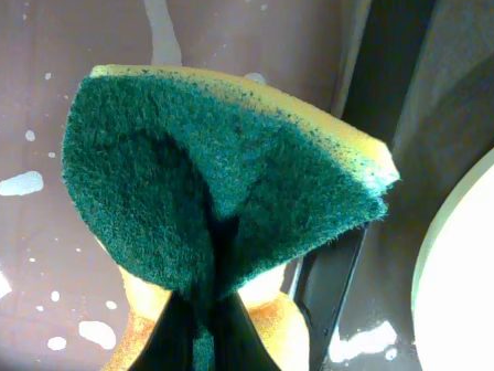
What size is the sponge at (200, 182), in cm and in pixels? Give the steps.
True span ≈ 6.4 cm
Edges: (69, 112), (318, 245)
Span in the image = √((318 - 69)² + (245 - 112)²) = 282 px
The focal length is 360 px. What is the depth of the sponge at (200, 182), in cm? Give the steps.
Distance = focal length · true span / span in the image = 360 · 6.4 / 282 = 8.2 cm
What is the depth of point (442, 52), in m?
0.136
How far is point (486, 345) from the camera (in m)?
0.169
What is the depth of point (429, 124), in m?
0.144
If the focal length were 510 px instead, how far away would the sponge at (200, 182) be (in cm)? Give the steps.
Distance = focal length · true span / span in the image = 510 · 6.4 / 282 = 11.6 cm
